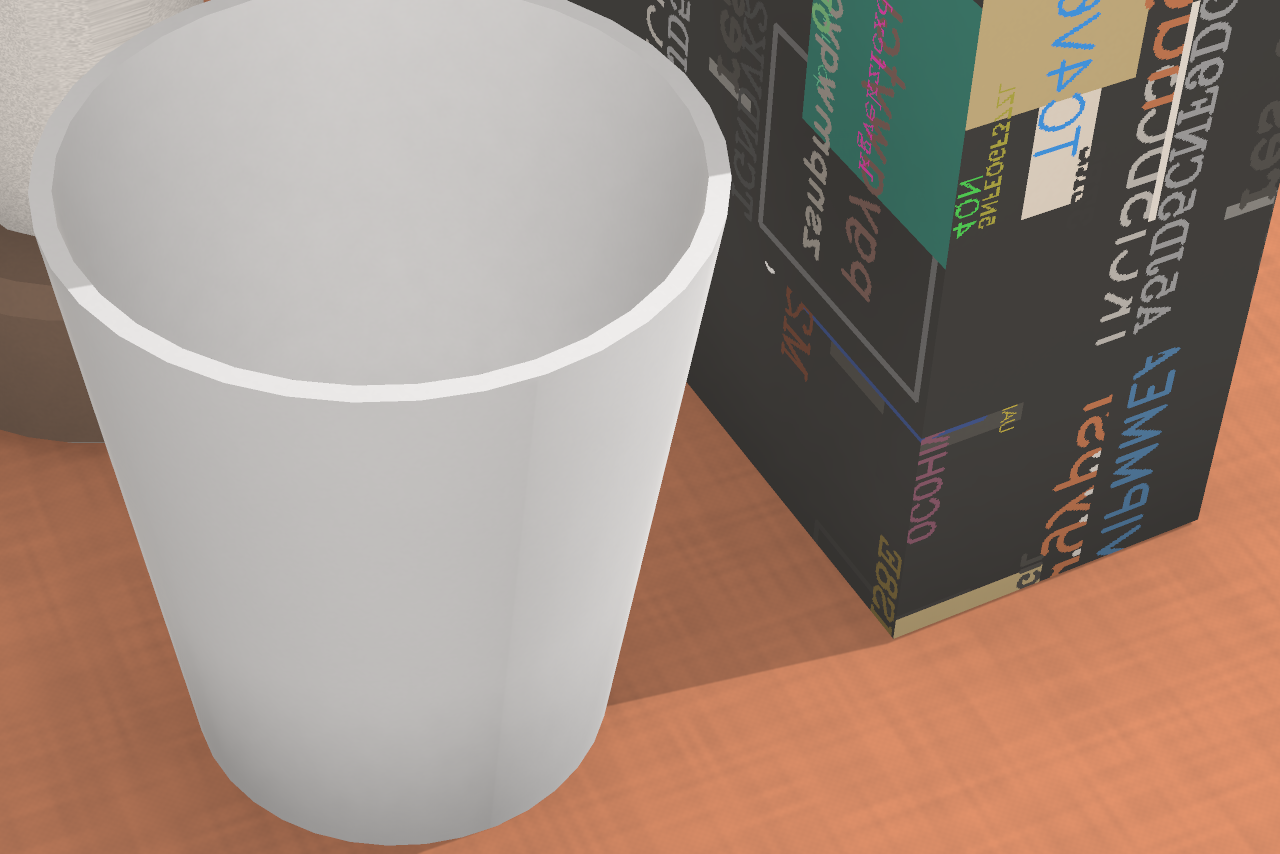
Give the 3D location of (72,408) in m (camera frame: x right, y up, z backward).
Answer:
(-0.094, 0.003, -0.455)

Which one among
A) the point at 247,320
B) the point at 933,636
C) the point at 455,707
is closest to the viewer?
the point at 455,707

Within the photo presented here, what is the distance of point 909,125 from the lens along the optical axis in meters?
0.382

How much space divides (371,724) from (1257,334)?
7.80 inches

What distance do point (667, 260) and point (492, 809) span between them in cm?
8.7

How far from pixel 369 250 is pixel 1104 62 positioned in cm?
11.5

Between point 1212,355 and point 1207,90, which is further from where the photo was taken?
point 1212,355

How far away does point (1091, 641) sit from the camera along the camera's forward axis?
1.444 ft

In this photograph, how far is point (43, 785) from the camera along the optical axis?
0.412 meters

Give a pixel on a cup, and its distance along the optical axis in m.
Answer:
[387,245], 0.415 m

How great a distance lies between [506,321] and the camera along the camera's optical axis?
16.52 inches

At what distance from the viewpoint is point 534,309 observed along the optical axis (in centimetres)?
41.6

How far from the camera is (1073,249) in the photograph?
397 mm

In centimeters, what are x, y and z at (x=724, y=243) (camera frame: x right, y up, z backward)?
(1.4, 3.0, -44.9)

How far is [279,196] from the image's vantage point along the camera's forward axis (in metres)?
0.405

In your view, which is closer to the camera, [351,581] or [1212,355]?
[351,581]

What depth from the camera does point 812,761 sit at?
420mm

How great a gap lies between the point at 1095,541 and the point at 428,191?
125 millimetres
